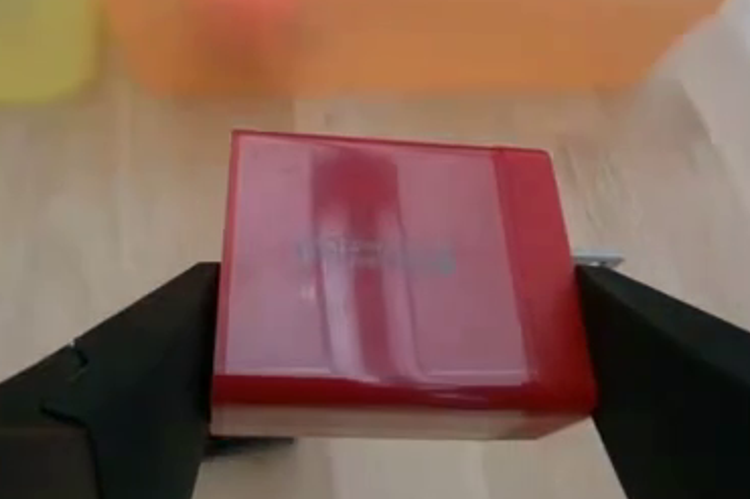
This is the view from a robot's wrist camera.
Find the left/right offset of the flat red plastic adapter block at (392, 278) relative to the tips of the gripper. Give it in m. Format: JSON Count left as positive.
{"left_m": 0.001}
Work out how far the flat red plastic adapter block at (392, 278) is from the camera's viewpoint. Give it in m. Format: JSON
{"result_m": 0.098}
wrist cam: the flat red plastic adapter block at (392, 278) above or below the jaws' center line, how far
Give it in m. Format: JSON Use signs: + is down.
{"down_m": -0.007}
